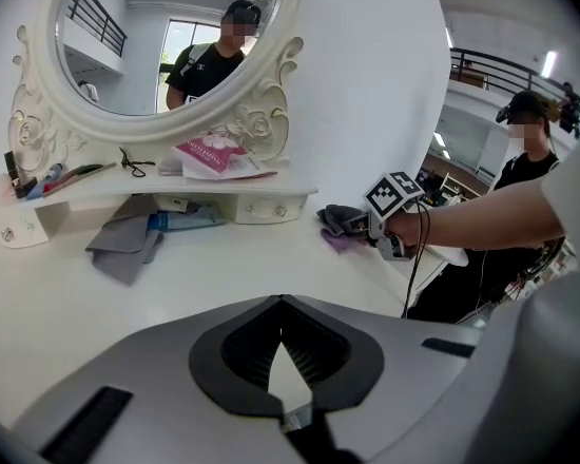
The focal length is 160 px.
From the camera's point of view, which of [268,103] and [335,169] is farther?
[335,169]

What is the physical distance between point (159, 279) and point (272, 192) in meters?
0.23

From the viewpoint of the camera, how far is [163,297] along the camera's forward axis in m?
0.16

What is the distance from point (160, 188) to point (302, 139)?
358 mm

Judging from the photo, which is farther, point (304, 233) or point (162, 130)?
point (304, 233)

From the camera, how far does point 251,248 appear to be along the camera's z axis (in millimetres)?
276

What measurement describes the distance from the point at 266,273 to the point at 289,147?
0.32 meters

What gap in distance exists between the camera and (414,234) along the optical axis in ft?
0.86

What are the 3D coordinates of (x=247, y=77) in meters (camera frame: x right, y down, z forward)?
(-0.079, -0.301, 0.223)

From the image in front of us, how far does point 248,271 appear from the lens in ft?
0.78

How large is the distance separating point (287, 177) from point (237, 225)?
15.8 cm

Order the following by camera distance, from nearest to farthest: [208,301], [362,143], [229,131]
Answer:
1. [208,301]
2. [229,131]
3. [362,143]

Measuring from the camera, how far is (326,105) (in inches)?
14.08

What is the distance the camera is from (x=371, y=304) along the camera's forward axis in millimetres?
250

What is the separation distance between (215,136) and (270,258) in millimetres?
237

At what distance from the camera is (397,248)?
0.28m

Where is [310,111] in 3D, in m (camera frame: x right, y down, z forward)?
(0.058, -0.312, 0.347)

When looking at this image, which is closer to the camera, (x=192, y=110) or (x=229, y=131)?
(x=192, y=110)

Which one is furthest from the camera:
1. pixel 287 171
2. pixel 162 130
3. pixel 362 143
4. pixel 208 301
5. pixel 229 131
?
pixel 362 143

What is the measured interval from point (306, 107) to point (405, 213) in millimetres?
338

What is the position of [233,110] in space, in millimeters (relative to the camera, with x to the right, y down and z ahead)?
(-113, -248, 259)

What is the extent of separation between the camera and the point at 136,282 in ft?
0.51

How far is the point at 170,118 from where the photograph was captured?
0.656 feet
